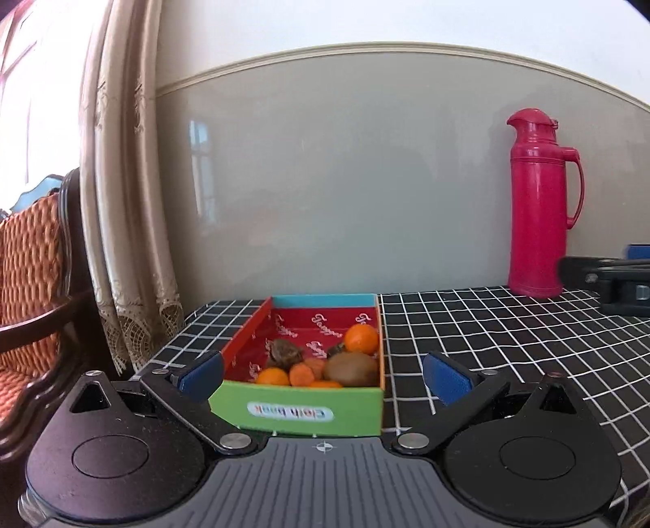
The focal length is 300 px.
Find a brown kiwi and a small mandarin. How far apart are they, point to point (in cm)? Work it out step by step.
Brown kiwi: at (350, 368), depth ≈ 30.2 cm
Small mandarin: at (273, 376), depth ≈ 30.5 cm
Offset in the image plane ≈ 8.1 cm
Depth offset = 30.5 − 30.2 = 0.3 cm
Distance = √(offset in the image plane² + depth offset²) = √(8.1² + 0.3²) = 8.1 cm
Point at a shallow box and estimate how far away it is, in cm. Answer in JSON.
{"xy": [296, 412], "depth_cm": 25.2}
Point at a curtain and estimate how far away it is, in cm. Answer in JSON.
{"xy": [121, 202], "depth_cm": 54.2}
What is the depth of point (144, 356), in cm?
59.6
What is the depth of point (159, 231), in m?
0.616
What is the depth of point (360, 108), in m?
0.575
